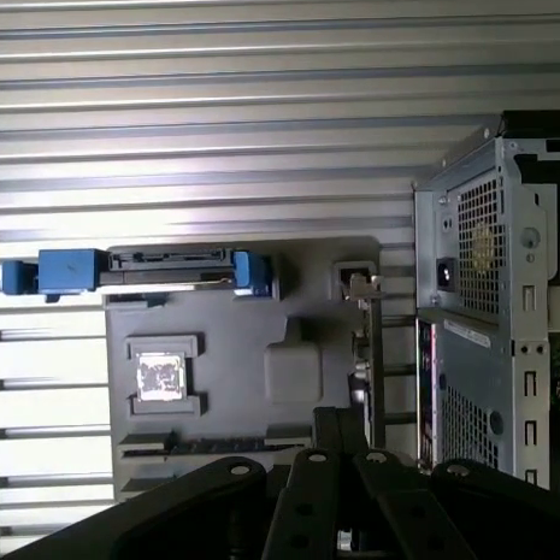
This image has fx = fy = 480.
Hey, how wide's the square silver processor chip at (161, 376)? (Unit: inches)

approximately 1.5 inches

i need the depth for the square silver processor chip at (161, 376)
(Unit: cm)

approximately 36.0 centimetres

